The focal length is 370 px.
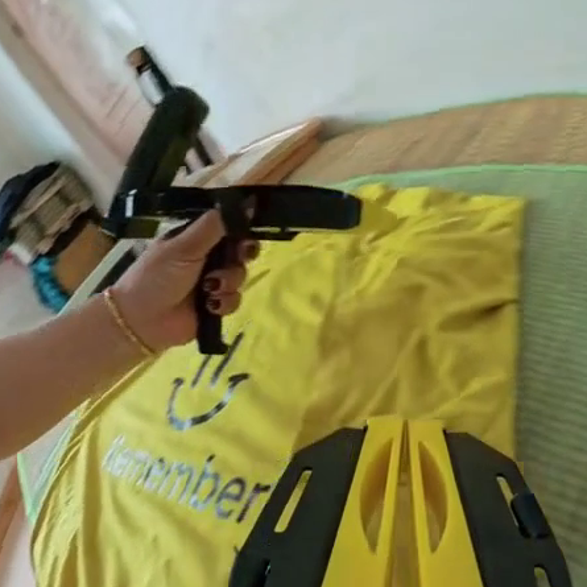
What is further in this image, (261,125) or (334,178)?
(261,125)

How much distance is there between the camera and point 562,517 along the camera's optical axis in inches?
4.66

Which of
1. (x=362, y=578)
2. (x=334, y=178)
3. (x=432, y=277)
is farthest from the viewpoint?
(x=334, y=178)

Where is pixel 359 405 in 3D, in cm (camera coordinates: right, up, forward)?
(4.4, -7.5, 24.0)

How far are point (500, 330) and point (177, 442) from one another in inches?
12.29

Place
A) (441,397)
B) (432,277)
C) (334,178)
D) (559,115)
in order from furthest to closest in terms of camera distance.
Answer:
(334,178), (559,115), (432,277), (441,397)

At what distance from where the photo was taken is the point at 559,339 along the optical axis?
19.4 centimetres

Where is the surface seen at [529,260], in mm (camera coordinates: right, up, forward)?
(182, 38, 261)

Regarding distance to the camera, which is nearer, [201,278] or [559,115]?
[201,278]

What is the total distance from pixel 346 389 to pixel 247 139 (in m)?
1.003

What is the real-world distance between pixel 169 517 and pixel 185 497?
0.023m

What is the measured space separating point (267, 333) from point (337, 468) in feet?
0.982

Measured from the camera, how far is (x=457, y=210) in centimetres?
34.7

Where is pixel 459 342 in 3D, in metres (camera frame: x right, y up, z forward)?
(0.109, -0.028, 0.227)

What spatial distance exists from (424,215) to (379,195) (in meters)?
0.094

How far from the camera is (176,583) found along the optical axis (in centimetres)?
21.5

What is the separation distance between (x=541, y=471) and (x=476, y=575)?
0.451 feet

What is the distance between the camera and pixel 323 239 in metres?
0.452

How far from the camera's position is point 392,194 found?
0.431 m

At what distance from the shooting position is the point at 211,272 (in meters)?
0.262

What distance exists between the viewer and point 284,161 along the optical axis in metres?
0.797

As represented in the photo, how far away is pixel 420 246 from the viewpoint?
33.1 centimetres
